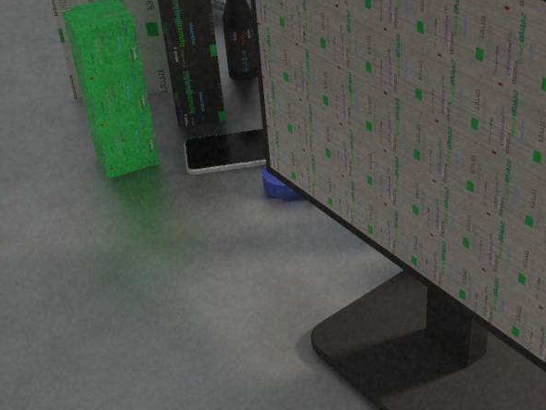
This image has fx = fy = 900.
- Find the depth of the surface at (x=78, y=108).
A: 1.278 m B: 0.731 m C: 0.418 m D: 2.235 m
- A: 1.278 m
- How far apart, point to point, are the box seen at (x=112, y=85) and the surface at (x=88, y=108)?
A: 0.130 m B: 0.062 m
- B: 0.062 m
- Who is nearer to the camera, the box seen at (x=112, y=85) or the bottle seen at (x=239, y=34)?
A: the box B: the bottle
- A: the box
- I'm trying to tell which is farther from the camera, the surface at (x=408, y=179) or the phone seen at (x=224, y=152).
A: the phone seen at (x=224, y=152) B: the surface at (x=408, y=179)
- A: the phone seen at (x=224, y=152)
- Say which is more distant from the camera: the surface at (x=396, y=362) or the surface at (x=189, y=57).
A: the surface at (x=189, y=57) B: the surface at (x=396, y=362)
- A: the surface at (x=189, y=57)
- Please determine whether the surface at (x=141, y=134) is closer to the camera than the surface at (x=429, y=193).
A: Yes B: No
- B: No
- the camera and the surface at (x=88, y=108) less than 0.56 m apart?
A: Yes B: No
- B: No
